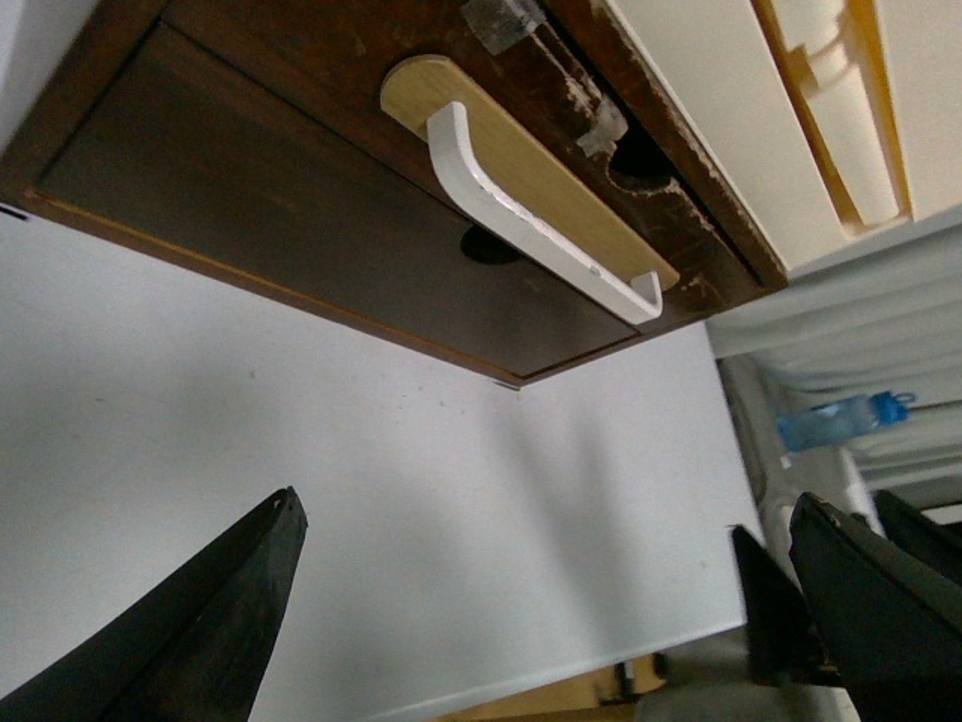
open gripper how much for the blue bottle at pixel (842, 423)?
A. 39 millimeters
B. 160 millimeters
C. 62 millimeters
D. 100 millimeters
C. 62 millimeters
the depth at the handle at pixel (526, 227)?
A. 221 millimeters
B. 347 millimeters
A. 221 millimeters
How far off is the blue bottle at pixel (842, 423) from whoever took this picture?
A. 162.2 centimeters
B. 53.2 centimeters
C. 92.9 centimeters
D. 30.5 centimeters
C. 92.9 centimeters
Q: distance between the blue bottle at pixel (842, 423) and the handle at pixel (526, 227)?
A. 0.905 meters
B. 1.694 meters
A. 0.905 meters
